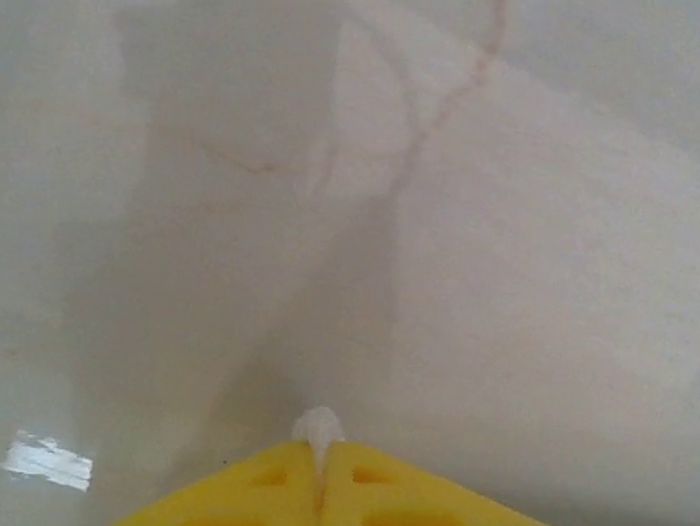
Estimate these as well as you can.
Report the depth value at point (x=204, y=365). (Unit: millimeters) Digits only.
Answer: 96
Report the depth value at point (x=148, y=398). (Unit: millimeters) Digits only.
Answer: 96
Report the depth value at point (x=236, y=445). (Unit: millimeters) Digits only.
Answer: 101
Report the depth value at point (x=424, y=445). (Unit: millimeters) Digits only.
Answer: 107
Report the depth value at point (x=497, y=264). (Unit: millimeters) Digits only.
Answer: 99
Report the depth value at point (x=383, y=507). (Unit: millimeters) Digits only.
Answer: 73
